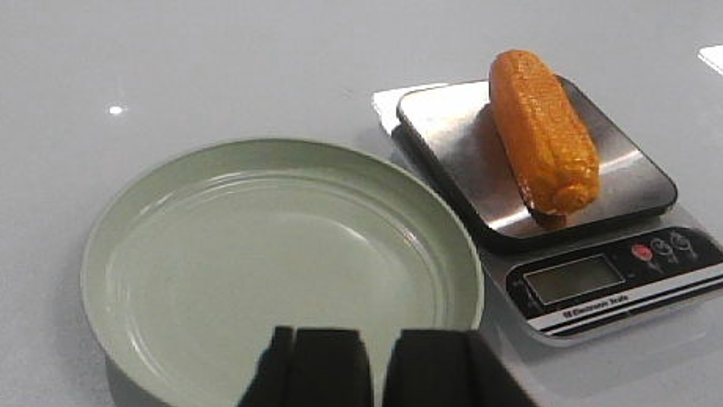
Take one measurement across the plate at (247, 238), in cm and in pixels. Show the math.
True size: about 19.5 cm
Edges: (84, 297), (475, 254)
Apparent size = sqrt((475 - 84)^2 + (297 - 254)^2) = 393 px
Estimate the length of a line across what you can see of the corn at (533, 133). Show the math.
True size: about 4.3 cm
Edges: (505, 145), (578, 116)
Apparent size = sqrt((578 - 505)^2 + (145 - 116)^2) = 79 px
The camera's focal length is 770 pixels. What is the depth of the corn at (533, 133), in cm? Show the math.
Depth = focal length * true size / apparent size = 770 * 4.3 / 79 = 41.9 cm
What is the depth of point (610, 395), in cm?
39.3
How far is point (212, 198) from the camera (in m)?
0.44
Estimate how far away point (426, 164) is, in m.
0.46
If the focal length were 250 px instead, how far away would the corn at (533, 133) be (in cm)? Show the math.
Depth = focal length * true size / apparent size = 250 * 4.3 / 79 = 13.6 cm
